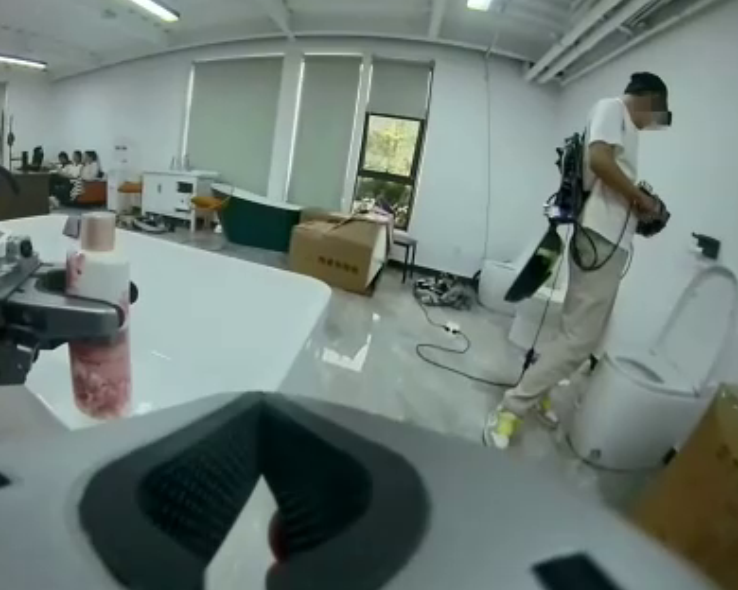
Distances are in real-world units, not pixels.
**distance point 419,104 and point 483,144
Use a full sentence.**
The Euclidean distance from point 419,104 to point 483,144 measures 0.91 m.

**how far away is the bottle near 101,379 from the camera in this shot
Use a full sentence.**
Relative to the camera, the bottle near 101,379 sits at a depth of 0.20 m.

**I'm wondering how far the bottle near 101,379 is from point 388,116. Use a full sentence.**
In the real scene, point 388,116 and the bottle near 101,379 are separated by 3.86 m, point to point.

**i need the depth for point 509,161
Use a full sentence.**
The distance from the camera to point 509,161 is 3.23 m.

